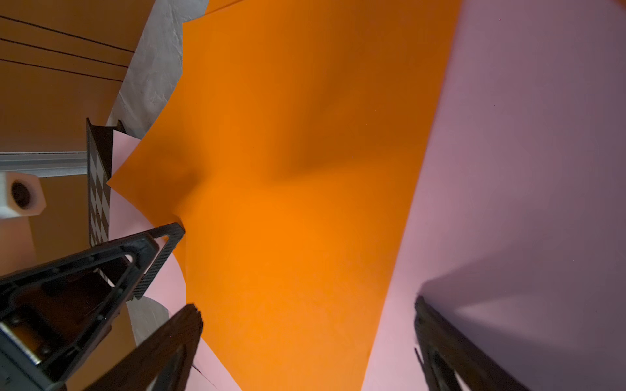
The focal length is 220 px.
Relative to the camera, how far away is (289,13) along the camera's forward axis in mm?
123

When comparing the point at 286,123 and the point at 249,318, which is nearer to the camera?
the point at 286,123

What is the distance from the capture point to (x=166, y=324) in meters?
0.080

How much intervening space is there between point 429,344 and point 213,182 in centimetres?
18.0

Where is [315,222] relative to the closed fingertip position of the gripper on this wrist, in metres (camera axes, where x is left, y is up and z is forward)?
(-0.005, 0.033, 0.037)

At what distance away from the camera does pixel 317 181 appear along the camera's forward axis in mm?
127

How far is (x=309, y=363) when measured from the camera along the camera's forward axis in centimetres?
15.1

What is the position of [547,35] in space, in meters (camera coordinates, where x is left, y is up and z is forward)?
(-0.074, 0.044, 0.067)

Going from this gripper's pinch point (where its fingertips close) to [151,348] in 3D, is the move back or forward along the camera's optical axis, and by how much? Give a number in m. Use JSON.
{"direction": "back", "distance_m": 0.025}

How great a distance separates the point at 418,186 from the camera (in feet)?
0.311

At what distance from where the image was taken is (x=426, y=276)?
98 millimetres

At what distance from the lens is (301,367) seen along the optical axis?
0.514 ft

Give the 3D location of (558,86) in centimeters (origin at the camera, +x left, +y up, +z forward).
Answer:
(-7.7, 3.0, 6.7)

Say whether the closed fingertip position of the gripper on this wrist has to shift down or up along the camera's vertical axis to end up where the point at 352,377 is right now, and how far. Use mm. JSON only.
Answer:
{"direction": "down", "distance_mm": 53}

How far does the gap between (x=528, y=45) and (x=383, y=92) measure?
1.82 inches

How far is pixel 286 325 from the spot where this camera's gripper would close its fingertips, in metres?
0.080

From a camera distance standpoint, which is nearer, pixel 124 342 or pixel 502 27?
pixel 502 27

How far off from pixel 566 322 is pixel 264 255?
14.9 cm

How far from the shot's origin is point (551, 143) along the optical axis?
0.069m

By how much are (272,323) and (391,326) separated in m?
0.097

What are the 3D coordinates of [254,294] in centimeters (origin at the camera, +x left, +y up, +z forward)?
(4.3, -7.9, 18.0)

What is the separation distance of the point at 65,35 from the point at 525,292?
44.3 centimetres

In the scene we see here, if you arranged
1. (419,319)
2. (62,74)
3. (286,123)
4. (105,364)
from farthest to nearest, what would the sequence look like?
(105,364)
(62,74)
(286,123)
(419,319)

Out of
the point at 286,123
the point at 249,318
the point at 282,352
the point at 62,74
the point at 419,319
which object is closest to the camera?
the point at 419,319

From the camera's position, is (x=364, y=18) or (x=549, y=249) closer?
(x=549, y=249)

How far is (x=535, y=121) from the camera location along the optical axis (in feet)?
0.233

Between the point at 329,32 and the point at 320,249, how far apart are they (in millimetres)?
109
